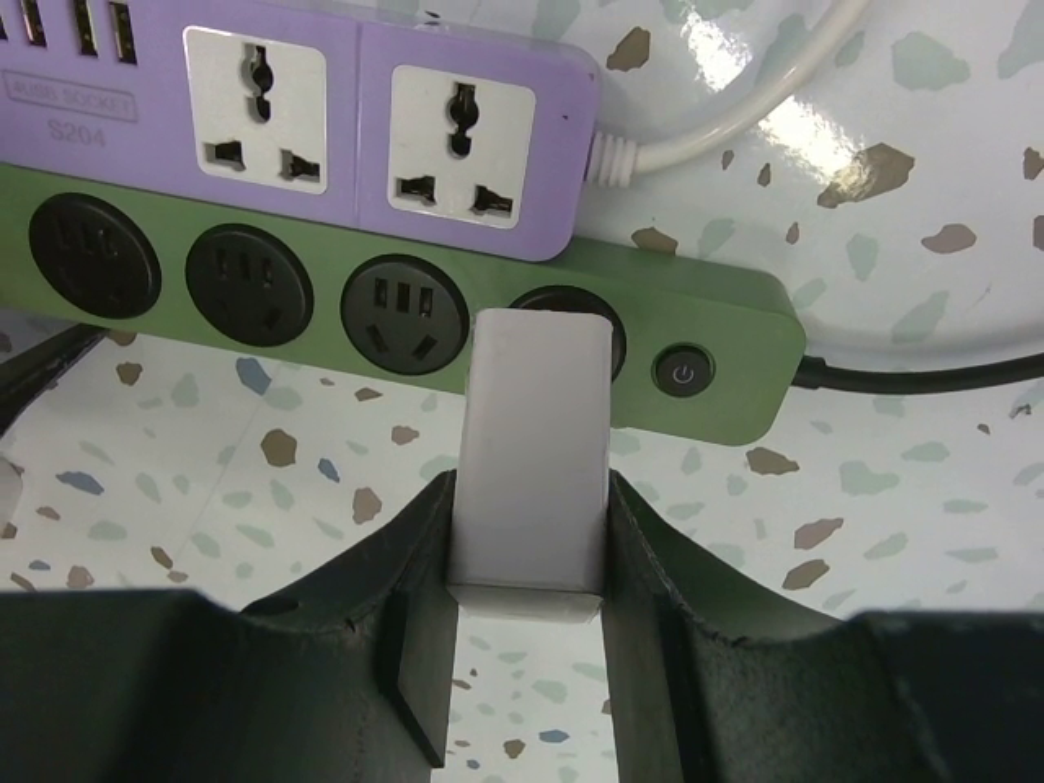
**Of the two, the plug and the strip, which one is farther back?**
the strip

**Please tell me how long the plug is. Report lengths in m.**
0.06 metres

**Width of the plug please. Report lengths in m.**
0.03 metres

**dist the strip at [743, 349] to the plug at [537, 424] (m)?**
0.07 metres

